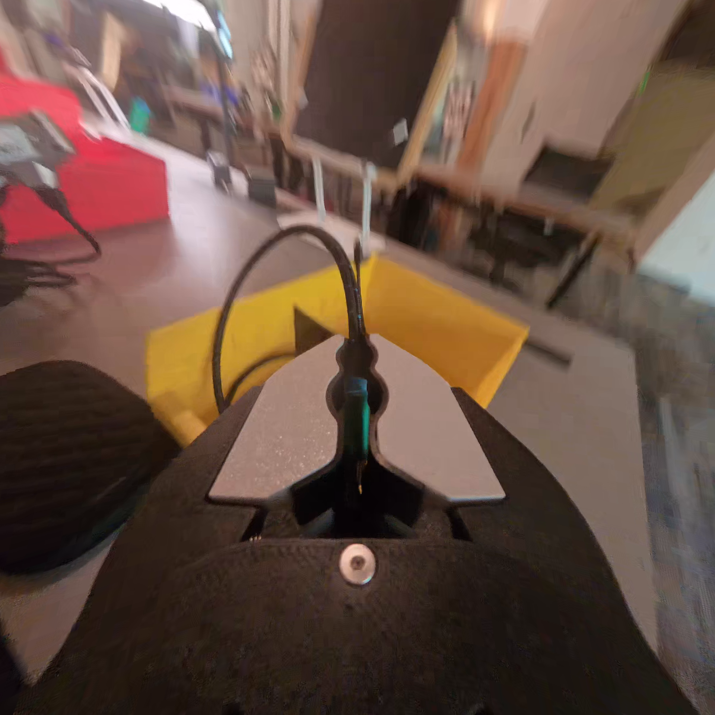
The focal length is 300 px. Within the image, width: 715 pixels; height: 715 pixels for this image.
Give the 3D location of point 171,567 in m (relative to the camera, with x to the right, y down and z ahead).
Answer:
(-0.033, 0.037, 0.052)

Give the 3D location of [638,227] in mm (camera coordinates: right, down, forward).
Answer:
(4029, -1863, 4307)

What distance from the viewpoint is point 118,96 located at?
2.313m

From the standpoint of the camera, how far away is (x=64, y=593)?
18.3 cm

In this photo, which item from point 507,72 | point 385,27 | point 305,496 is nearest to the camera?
point 305,496

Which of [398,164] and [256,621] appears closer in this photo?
[256,621]

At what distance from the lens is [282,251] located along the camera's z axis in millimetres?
592

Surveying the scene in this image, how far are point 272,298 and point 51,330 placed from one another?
26.5cm

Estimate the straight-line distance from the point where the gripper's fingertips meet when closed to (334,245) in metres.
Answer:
0.050

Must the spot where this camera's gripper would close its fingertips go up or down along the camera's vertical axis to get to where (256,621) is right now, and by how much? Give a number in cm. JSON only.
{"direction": "down", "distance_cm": 4.7}

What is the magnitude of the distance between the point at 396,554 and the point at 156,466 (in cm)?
24.9

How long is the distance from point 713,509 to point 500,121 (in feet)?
8.708

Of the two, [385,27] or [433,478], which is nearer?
[433,478]

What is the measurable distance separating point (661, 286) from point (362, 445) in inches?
188.22

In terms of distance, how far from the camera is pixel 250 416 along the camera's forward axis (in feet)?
0.274

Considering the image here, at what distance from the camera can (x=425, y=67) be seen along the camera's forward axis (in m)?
0.470

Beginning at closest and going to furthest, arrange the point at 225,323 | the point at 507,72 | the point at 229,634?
1. the point at 229,634
2. the point at 225,323
3. the point at 507,72

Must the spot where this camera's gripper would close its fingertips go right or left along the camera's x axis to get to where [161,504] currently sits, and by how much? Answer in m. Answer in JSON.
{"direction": "left", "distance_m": 0.040}

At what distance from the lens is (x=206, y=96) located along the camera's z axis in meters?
2.616

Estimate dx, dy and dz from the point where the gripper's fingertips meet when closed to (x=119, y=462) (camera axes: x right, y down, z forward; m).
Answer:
(-0.179, 0.087, 0.081)

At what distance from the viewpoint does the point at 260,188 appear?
0.799m

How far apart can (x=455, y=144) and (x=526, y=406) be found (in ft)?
9.903

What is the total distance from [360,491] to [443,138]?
3.510 m

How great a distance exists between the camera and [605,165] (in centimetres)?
180.5

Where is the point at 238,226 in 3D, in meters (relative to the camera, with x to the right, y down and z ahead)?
(-0.256, -0.283, 0.646)

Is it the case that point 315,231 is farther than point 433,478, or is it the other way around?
point 315,231

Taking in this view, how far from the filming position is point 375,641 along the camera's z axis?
0.137ft
